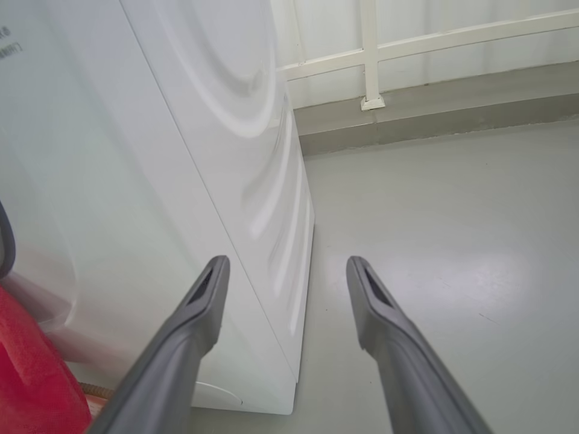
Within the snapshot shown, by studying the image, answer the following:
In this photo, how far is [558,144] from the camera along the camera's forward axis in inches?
29.90

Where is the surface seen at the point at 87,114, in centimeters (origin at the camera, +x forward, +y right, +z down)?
(13.1, -9.4, -4.7)

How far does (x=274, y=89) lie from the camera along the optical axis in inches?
16.70

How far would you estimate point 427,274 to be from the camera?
1.799 feet

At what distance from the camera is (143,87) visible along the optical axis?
0.159 metres

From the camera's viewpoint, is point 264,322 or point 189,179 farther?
point 264,322

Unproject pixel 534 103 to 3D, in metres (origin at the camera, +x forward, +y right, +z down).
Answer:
(0.841, 0.696, -0.322)

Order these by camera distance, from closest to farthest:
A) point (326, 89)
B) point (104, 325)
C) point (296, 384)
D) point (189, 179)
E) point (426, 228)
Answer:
point (189, 179) < point (104, 325) < point (296, 384) < point (426, 228) < point (326, 89)

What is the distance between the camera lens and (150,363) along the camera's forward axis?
6.2 centimetres

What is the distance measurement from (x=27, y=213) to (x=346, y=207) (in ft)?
2.116

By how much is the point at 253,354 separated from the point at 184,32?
0.279m

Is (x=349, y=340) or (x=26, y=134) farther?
(x=349, y=340)

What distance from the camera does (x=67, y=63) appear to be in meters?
0.119

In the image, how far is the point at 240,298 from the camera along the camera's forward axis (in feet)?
0.861

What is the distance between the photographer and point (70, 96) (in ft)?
0.413

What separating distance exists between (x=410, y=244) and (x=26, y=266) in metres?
0.608

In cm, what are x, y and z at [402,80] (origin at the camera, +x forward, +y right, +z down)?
(106.3, 40.4, -48.8)

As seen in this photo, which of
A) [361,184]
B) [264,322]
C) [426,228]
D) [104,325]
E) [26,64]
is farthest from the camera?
[361,184]

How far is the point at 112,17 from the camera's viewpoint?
0.456 feet

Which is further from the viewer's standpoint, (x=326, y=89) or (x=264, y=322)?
(x=326, y=89)

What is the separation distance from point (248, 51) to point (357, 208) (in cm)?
49.8

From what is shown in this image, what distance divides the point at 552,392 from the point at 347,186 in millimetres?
578

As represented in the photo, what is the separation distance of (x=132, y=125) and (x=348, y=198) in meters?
0.681
